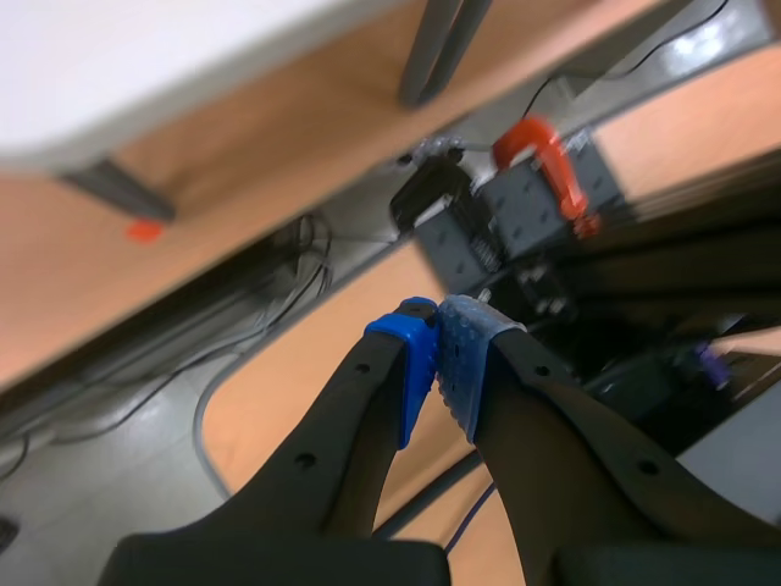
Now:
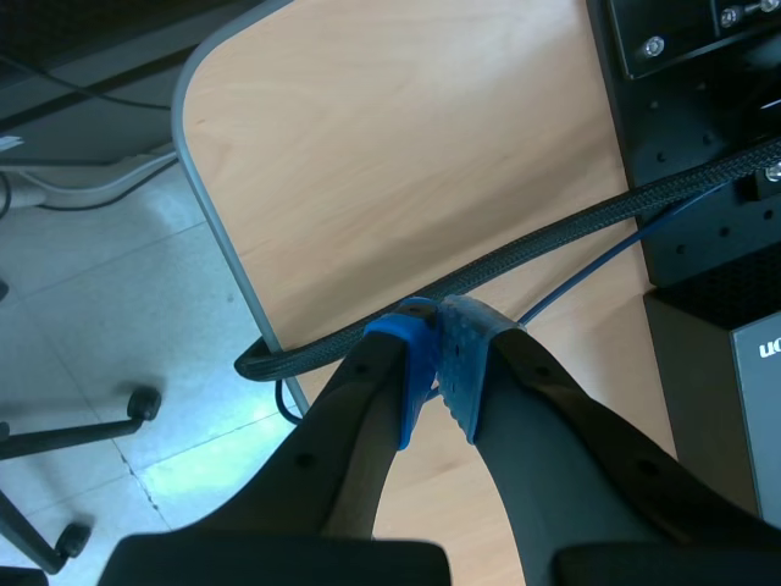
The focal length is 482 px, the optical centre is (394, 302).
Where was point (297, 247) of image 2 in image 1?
hidden
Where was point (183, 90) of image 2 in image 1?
[200, 417]
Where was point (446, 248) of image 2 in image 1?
[396, 482]
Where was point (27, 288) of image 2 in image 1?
[36, 525]
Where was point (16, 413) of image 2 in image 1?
out of view
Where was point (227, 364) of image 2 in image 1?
hidden
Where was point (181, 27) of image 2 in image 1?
[180, 324]
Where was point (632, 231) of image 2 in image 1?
hidden
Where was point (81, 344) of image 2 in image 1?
[89, 571]
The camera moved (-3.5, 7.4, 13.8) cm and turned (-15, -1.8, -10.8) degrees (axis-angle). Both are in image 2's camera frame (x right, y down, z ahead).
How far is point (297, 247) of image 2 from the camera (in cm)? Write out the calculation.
In image 1: hidden, so can't triangulate
Depth by eye ≈ 28.1 cm
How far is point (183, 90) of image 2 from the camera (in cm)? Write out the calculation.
In image 1: (200, 417)
Lens distortion: small
Without the rotation = (200, 417) rotated by (15, 1.8, 10.8) degrees = (215, 253)
Parallax in y = 253 - 90 = 163 px
Pixels from centre = 253 - 302 = -49 px
Depth = (focal length × move down - pixels from centre × move ahead) / parallax = (482 × 7.4 - (-49) × 13.8) / 163 = (3566.8 - (-676.2)) / 163 = 4243 / 163 = 26.0 cm
